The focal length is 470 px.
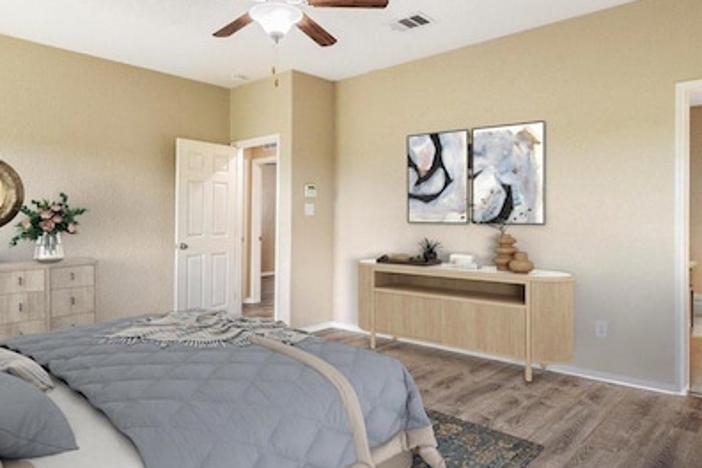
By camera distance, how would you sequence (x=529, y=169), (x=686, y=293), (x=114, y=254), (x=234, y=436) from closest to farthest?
(x=234, y=436) → (x=686, y=293) → (x=529, y=169) → (x=114, y=254)

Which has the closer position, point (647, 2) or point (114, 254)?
point (647, 2)

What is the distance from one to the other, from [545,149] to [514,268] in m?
1.02

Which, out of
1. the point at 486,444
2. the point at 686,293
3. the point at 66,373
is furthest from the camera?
the point at 686,293

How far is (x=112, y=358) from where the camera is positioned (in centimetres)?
210

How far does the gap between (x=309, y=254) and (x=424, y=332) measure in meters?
1.65

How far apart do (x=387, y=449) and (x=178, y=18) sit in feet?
11.3

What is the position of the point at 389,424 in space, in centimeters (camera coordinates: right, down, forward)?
(17, 82, 205)

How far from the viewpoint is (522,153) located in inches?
158

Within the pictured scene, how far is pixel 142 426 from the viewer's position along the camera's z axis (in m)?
1.49

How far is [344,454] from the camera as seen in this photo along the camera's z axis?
182 cm

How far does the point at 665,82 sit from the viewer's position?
3301mm

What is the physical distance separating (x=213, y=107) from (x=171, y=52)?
112 centimetres

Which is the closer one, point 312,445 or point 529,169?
point 312,445

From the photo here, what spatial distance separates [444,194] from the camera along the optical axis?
4.53 meters

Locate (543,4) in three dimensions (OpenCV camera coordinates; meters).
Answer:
(1.42, -1.69, 3.46)

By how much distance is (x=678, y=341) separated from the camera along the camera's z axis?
325cm

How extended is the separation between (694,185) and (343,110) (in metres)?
4.06

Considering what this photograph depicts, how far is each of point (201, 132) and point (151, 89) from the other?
0.69 metres

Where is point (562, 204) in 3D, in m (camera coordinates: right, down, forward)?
(1.72, -0.24, 3.81)

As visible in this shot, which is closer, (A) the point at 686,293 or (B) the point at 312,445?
(B) the point at 312,445

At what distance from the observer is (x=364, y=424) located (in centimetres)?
192

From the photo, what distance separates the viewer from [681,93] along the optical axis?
127 inches
